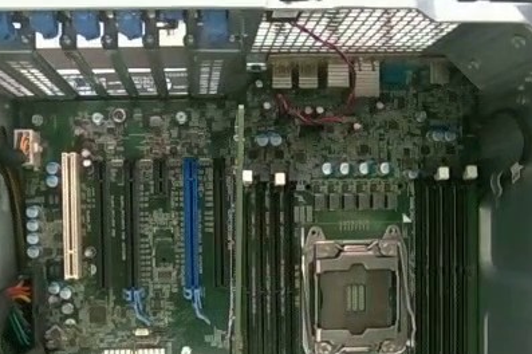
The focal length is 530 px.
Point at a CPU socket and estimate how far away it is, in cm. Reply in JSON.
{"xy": [355, 302], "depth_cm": 37.5}
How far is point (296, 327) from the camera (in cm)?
37.5
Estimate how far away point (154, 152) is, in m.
0.37
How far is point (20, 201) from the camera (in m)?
0.36
